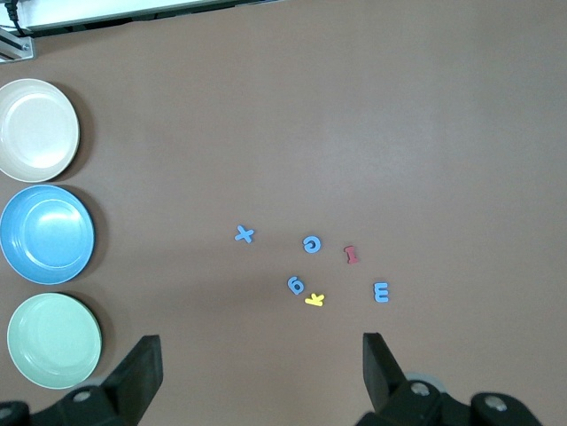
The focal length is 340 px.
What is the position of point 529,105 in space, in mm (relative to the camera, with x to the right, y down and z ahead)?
(430, -193, 599)

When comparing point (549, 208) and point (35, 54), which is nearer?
point (549, 208)

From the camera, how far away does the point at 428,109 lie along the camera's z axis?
2.017ft

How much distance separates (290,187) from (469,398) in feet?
1.723

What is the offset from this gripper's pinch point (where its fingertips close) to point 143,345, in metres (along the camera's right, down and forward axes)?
(-0.045, -0.008, -0.029)

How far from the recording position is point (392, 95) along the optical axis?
61.8cm

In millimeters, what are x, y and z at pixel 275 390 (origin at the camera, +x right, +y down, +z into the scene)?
(-19, 351, 680)

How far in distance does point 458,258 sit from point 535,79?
0.341 m

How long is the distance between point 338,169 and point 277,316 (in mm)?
305

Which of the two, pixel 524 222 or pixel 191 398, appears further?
pixel 191 398

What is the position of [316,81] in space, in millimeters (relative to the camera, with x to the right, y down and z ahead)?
(57, -245, 629)

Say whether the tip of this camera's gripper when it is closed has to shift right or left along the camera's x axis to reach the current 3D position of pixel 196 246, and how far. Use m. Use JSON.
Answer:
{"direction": "left", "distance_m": 0.164}

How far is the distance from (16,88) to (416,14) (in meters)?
0.769

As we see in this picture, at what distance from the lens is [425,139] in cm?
61.9

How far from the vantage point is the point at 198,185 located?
66.3cm

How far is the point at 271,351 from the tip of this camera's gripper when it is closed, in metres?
0.552

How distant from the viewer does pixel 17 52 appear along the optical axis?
2.126 ft

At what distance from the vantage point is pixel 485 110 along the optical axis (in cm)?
60.6

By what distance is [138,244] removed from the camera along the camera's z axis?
0.682m

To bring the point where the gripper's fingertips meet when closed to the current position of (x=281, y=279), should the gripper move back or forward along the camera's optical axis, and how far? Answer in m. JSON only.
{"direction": "forward", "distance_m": 0.498}

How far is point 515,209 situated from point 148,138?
697 mm

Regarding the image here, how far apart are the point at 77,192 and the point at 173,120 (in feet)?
0.806

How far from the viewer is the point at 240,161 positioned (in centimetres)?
65.2

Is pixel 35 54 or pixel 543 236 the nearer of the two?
pixel 543 236

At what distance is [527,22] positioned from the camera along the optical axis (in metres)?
0.590
